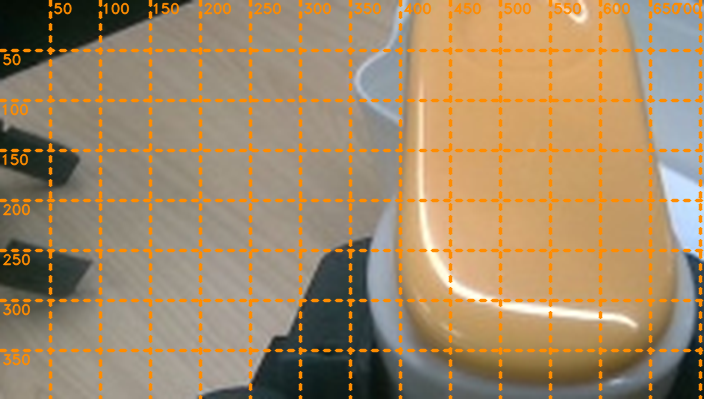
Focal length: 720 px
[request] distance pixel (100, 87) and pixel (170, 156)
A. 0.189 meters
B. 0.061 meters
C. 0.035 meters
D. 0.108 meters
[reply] D
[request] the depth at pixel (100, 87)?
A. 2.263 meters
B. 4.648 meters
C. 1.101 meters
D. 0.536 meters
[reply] D
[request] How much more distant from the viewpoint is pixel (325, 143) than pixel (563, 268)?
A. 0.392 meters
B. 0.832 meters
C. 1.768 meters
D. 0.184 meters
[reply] A
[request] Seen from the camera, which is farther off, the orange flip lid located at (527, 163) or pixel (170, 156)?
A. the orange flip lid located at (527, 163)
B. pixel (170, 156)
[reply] B
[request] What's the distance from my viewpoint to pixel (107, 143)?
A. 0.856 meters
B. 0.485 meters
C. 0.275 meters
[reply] B
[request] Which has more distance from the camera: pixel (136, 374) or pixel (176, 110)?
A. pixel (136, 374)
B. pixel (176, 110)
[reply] B
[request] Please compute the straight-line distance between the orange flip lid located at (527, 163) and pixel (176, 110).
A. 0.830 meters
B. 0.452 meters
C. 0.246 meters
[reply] B
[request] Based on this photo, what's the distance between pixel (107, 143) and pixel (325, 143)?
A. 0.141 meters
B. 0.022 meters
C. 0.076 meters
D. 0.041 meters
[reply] A
